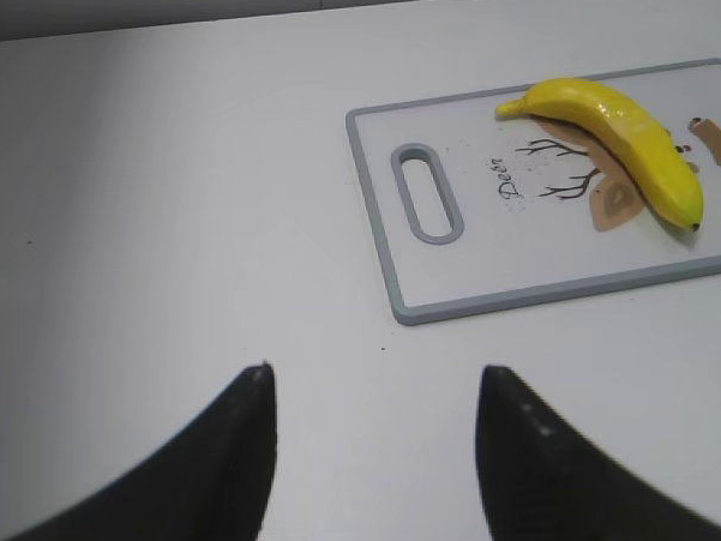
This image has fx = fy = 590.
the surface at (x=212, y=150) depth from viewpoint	50.9 cm
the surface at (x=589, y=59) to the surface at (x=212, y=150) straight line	36.8 cm
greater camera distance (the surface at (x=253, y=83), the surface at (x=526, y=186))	the surface at (x=253, y=83)
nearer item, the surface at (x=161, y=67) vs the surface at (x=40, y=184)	the surface at (x=40, y=184)
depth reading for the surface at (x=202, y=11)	66.2 cm
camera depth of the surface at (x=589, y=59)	56.6 cm
